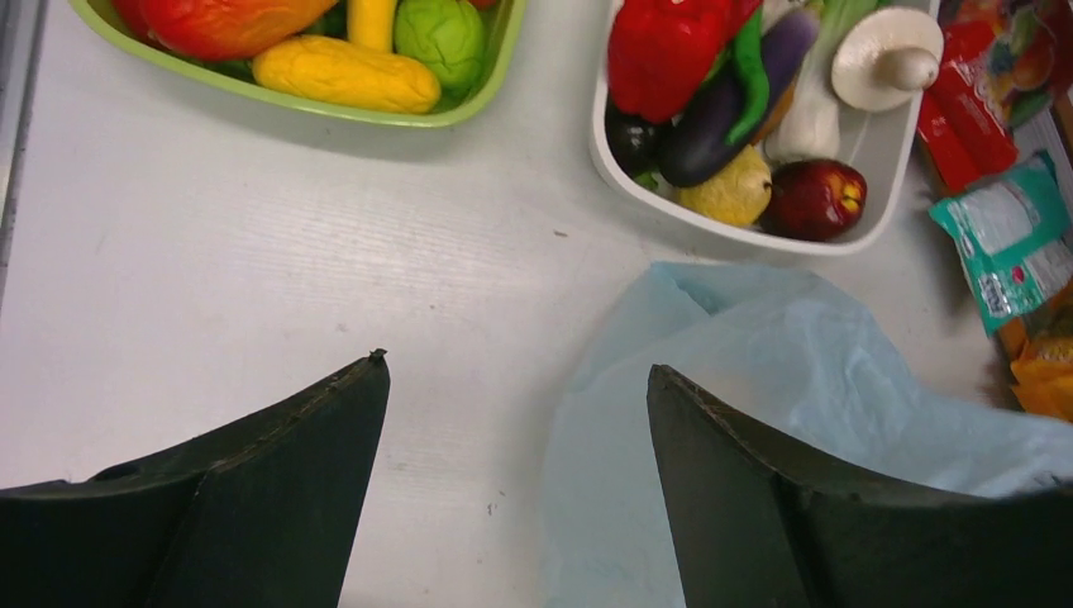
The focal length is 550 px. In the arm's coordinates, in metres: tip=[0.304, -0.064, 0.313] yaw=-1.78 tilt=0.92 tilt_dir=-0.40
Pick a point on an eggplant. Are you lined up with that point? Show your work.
Eggplant: pixel (695, 152)
Where the gripper would land if it went straight down: (437, 336)
Offset right in the image ~ 0.176 m
Offset up in the image ~ 0.137 m
Image right, in the arm's axes = (cos(yaw), sin(yaw)) = (cos(-1.78), sin(-1.78)) = (-0.208, -0.978)
Image up, in the arm's axes = (-sin(yaw), cos(yaw)) = (0.978, -0.208)
Move = offset right * image right + offset up * image up = 0.176 * (-0.208, -0.978) + 0.137 * (0.978, -0.208) = (0.097, -0.201) m
Target = tip + move = (0.304, -0.064) + (0.097, -0.201) = (0.401, -0.265) m
Length of the move = sqrt(0.097**2 + (-0.201)**2) = 0.223 m
Lined up (within 0.02 m)? 0.223 >= 0.02, so no
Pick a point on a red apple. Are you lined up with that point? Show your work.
Red apple: pixel (814, 209)
Where the gripper would land if it went straight down: (437, 336)
Offset right in the image ~ 0.291 m
Offset up in the image ~ 0.105 m
Image right, in the arm's axes = (cos(yaw), sin(yaw)) = (cos(-1.78), sin(-1.78)) = (-0.208, -0.978)
Image up, in the arm's axes = (-sin(yaw), cos(yaw)) = (0.978, -0.208)
Move = offset right * image right + offset up * image up = 0.291 * (-0.208, -0.978) + 0.105 * (0.978, -0.208) = (0.042, -0.306) m
Target = tip + move = (0.304, -0.064) + (0.042, -0.306) = (0.346, -0.370) m
Length of the move = sqrt(0.042**2 + (-0.306)**2) = 0.309 m
Lined up (within 0.02 m)? 0.309 >= 0.02, so no
